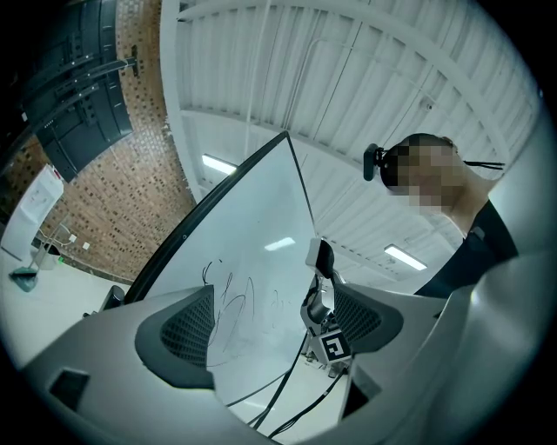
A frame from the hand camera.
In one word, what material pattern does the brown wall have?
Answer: Brick
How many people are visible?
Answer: One person
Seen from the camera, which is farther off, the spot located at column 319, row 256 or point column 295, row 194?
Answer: point column 295, row 194
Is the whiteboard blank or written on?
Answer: Written on
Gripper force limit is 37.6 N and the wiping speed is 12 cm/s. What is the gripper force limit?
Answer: 37.6 N
